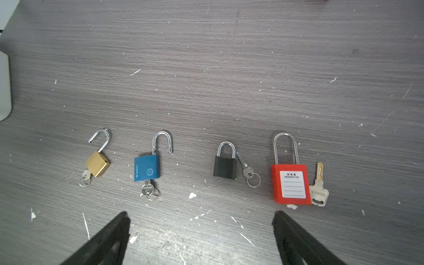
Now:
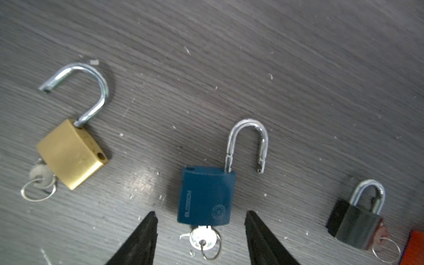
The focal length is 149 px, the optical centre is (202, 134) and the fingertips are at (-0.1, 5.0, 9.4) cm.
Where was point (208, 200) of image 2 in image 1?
[145, 167]
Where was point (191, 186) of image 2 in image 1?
[137, 163]
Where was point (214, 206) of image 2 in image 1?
[147, 169]
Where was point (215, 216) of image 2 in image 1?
[148, 174]
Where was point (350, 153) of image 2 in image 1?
[214, 133]
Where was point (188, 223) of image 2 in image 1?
[137, 180]
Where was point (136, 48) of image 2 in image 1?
[119, 120]
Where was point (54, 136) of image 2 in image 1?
[91, 158]
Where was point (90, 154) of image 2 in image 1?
[102, 160]
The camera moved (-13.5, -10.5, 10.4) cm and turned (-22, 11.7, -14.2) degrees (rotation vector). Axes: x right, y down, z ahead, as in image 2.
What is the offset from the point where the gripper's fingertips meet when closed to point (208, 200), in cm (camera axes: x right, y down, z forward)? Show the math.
Match in image 1: (145, 167)
Lens distortion: small
With the camera's turn undone = (145, 167) rotated by (22, -11.7, 14.2) degrees = (106, 89)
Shift in y = 89 - 200 = -111 px
Pixels from centre = 89 - 134 = -45 px
Depth = (focal length * move down - pixels from centre * move ahead) / shift = (149 * (-10.5) - (-45) * 10.4) / (-111) = (-1564.5 - (-468)) / (-111) = -1096.5 / (-111) = 9.9 cm
Right of the camera ≈ 0.4 cm
Down from the camera ≈ 4.1 cm
Offset = (right, down, depth) - fingertips = (0.4, 4.1, 9.9) - (-0.1, 5.0, 9.4) = (0.5, -0.9, 0.5) cm
Is that point where the fingertips would close? maybe
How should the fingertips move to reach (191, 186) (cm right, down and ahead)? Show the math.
Match in image 1: (137, 163)
Lens distortion: small
With the camera's turn undone = (137, 163) rotated by (22, -11.7, 14.2) degrees = (96, 82)
Shift in y = 82 - 186 = -104 px
Pixels from centre = 82 - 134 = -52 px
Depth = (focal length * move down - pixels from centre * move ahead) / shift = (149 * (-10.5) - (-52) * 10.4) / (-104) = (-1564.5 - (-540.8)) / (-104) = -1023.7 / (-104) = 9.8 cm
Right of the camera ≈ -0.7 cm
Down from the camera ≈ 3.2 cm
Offset = (right, down, depth) - fingertips = (-0.7, 3.2, 9.8) - (-0.1, 5.0, 9.4) = (-0.6, -1.8, 0.4) cm
Is that point where the fingertips would close? maybe
